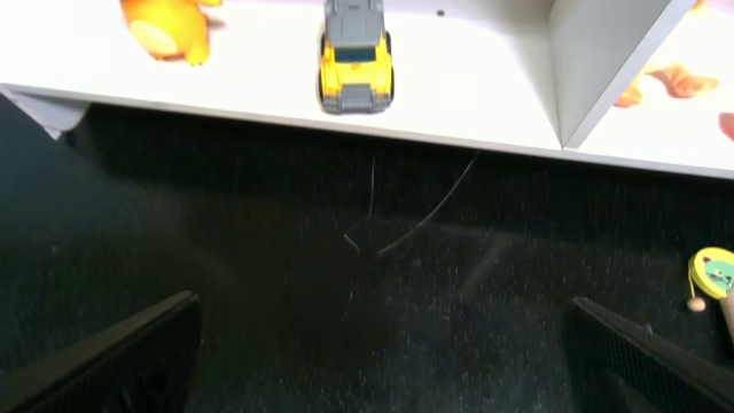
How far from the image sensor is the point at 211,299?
34.2cm

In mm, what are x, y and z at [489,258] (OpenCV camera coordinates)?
(124, 49, 354)

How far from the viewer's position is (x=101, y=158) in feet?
1.395

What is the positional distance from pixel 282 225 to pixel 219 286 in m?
0.083

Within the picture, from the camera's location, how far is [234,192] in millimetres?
399

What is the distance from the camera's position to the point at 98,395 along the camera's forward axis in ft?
0.208

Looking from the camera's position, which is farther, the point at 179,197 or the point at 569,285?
the point at 179,197

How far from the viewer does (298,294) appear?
34.3cm

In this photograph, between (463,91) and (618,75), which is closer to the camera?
(618,75)

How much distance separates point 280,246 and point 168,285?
0.110 metres

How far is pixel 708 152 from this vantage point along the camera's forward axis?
0.973 feet

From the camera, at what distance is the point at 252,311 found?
33.6 centimetres

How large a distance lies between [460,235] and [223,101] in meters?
0.257

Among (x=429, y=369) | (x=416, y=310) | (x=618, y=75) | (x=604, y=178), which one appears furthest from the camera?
(x=604, y=178)

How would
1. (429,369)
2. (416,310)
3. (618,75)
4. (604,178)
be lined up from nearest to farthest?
(618,75) < (429,369) < (416,310) < (604,178)

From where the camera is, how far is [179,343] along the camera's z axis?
88 mm

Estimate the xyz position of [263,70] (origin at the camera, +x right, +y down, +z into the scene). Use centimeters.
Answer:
(-9.2, -13.1, 35.5)

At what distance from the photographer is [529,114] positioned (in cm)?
32.3

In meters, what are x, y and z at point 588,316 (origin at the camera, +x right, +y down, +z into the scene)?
(0.054, 0.026, 0.087)

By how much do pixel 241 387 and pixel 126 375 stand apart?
0.267 meters

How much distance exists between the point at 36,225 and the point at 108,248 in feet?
0.295

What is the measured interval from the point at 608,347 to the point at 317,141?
379mm

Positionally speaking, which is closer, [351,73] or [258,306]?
[351,73]
